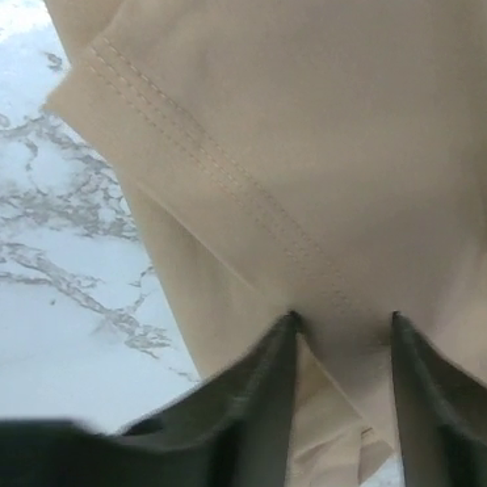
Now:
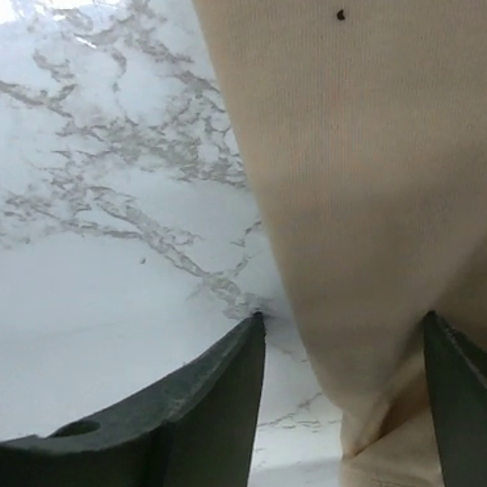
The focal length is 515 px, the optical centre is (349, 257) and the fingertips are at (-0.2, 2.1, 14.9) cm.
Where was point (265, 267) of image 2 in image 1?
[159, 302]
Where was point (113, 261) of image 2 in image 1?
[25, 304]
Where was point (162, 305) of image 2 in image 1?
[70, 338]
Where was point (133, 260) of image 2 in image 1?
[43, 302]
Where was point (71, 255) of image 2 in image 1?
out of view
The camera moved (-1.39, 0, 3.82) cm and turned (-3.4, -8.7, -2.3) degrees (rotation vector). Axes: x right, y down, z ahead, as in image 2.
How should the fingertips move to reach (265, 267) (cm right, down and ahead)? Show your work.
Same point in image 1: (159, 302)
Lens distortion: small
Without the rotation = (159, 302) rotated by (3.4, 8.7, 2.3) degrees = (243, 264)
Shift in x = 243 - 265 = -22 px
Pixels from centre = 243 - 349 = -106 px
Depth = (focal length × move right - pixels from centre × move ahead) / shift = (515 × (-1.39) - (-106) × 3.82) / (-22) = (-715.85 - (-404.92)) / (-22) = -310.93 / (-22) = 14.1 cm
Right of the camera = (x - centre x) × depth / focal length = (265 - 349) × 14.1 / 515 = -2.3 cm
Down from the camera = (y - centre y) × depth / focal length = (267 - 257) × 14.1 / 515 = 0.3 cm
Offset = (right, down, depth) - fingertips = (-2.3, 0.3, 14.1) - (-0.2, 2.1, 14.9) = (-2.1, -1.8, -0.8) cm
Would the fingertips close on that exact spot? maybe
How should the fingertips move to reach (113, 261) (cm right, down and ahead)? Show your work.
Same point in image 1: (25, 304)
Lens distortion: small, but the parallax is too slight for a reliable depth
Depth by eye ≈ 13.2 cm
Right of the camera = (x - centre x) × depth / focal length = (113 - 349) × 13.2 / 515 = -6.0 cm
Down from the camera = (y - centre y) × depth / focal length = (261 - 257) × 13.2 / 515 = 0.1 cm
Offset = (right, down, depth) - fingertips = (-6.0, 0.1, 13.2) - (-0.2, 2.1, 14.9) = (-5.8, -2.0, -1.7) cm
Would the fingertips close on that exact spot? no
